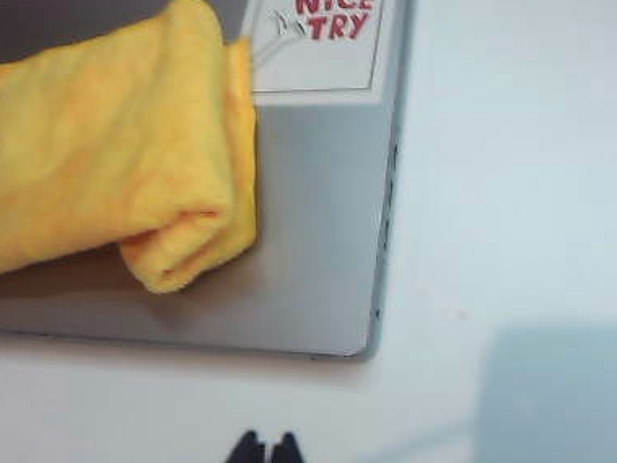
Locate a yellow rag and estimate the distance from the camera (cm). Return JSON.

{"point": [101, 162], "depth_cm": 36.8}

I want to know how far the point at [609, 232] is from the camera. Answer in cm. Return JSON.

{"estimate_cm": 33.7}

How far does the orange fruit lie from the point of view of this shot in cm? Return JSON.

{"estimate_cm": null}

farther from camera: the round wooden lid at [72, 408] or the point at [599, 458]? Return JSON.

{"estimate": null}

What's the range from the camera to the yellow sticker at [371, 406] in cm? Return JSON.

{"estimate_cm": null}

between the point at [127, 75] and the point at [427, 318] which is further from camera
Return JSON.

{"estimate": "point at [127, 75]"}

